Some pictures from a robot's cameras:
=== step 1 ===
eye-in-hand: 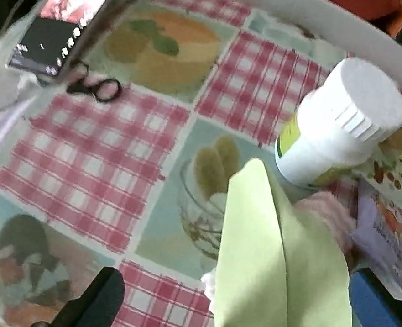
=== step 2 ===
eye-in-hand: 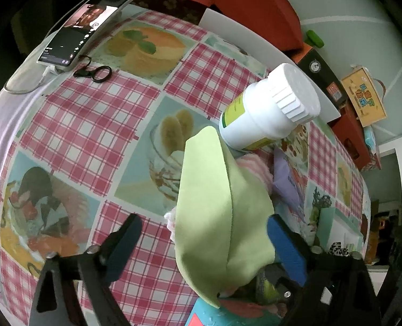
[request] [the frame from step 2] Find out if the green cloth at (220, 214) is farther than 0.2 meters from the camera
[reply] no
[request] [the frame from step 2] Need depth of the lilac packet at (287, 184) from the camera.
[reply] 0.139 meters
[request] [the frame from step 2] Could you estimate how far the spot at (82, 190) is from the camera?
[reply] 0.114 meters
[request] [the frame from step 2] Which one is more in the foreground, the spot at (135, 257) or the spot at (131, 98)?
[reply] the spot at (135, 257)
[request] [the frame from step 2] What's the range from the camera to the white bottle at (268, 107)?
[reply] 0.112 meters
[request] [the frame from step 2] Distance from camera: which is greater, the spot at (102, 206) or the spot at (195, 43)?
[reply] the spot at (195, 43)
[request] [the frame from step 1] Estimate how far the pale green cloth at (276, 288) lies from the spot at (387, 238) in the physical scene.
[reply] 0.088 meters
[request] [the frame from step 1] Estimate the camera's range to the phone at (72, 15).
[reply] 0.227 meters
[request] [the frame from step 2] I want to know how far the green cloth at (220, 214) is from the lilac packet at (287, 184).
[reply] 0.075 meters
